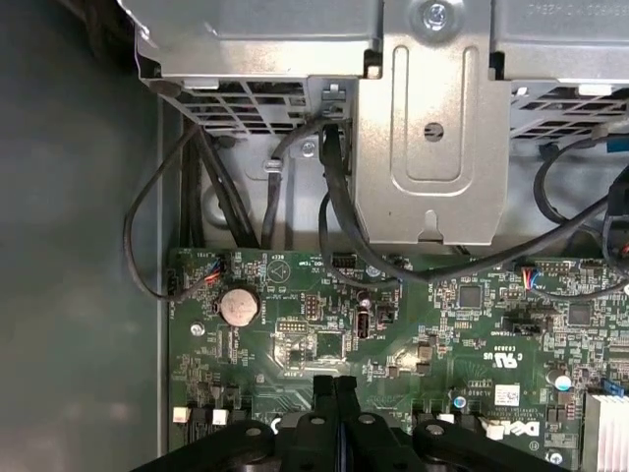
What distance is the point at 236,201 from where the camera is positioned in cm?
21.7

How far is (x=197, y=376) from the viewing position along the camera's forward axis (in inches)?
8.43

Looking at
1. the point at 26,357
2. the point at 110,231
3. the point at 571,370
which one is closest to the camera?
the point at 26,357

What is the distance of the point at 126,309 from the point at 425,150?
14.2 cm

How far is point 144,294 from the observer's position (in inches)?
7.53

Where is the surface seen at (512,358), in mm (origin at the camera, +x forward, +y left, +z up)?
(207, -107, -63)

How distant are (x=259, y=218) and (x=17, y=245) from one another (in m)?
0.128

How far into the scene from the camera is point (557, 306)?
0.205 m

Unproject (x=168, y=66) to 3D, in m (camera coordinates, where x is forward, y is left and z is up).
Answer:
(0.128, 0.047, 0.057)

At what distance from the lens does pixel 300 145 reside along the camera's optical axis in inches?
8.51

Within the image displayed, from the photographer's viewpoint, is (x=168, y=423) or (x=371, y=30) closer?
(x=371, y=30)

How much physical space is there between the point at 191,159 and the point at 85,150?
0.082 metres

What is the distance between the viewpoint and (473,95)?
12.2 cm

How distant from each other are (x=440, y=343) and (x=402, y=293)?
1.34 inches

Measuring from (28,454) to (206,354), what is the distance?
0.329 feet

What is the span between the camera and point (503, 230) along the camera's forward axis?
217 mm

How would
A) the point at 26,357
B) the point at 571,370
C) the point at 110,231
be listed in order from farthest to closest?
the point at 571,370
the point at 110,231
the point at 26,357

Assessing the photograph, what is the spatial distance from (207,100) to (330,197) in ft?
0.215

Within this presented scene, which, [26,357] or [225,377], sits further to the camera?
[225,377]

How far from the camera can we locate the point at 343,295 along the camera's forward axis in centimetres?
20.9

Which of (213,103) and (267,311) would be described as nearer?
(213,103)

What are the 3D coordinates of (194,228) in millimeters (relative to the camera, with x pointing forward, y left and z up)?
(223, 68, 7)

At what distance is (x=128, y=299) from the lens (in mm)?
175
